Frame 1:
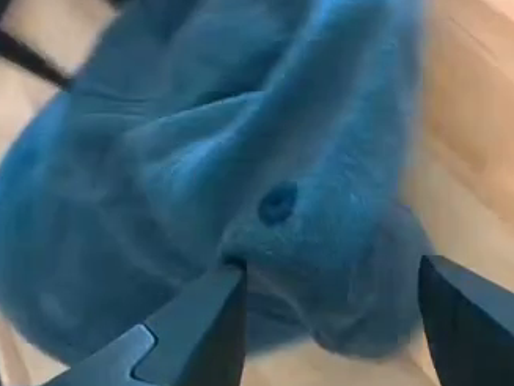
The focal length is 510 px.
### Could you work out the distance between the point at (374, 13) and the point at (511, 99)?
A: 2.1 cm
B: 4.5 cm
B

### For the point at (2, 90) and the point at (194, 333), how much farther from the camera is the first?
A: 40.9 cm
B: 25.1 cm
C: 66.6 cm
B

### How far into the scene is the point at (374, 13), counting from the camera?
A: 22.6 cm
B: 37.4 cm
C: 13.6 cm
C

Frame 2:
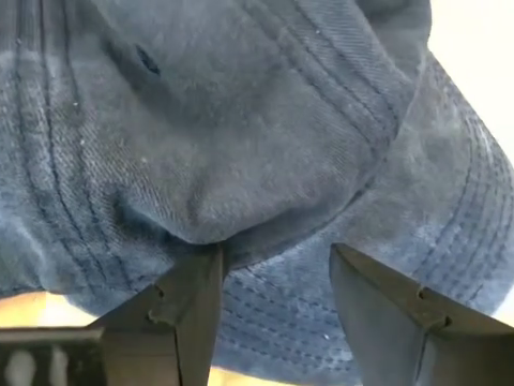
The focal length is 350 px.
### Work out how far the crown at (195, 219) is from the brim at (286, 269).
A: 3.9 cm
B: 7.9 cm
A

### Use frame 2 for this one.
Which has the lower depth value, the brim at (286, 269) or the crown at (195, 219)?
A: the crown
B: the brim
A

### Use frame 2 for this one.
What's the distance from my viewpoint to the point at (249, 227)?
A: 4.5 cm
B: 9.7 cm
B

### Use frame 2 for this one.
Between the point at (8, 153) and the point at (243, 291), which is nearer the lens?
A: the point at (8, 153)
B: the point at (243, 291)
A

